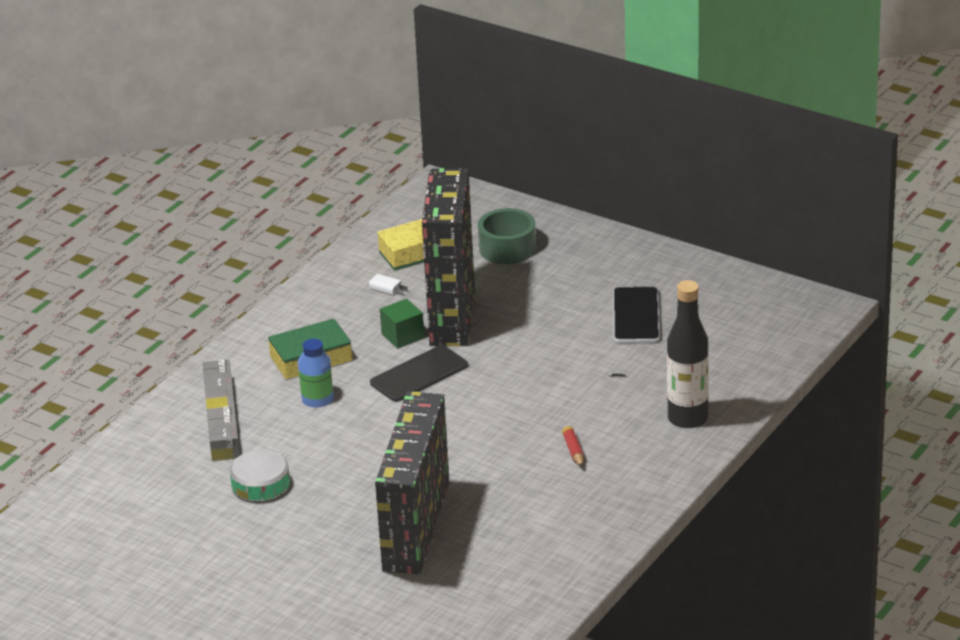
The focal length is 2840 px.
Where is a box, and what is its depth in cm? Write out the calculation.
Position in the image: (448, 256)
Edges: (443, 168), (452, 345)
Apparent size = sqrt((452 - 443)^2 + (345 - 168)^2) = 177 px
Actual size ≈ 27.1 cm
Depth = focal length * actual size / apparent size = 2840 * 27.1 / 177 = 434.8 cm
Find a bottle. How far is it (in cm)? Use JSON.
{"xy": [315, 375], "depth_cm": 421.1}
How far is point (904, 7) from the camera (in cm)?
686.1
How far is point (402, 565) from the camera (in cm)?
390.5
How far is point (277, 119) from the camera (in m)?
6.727
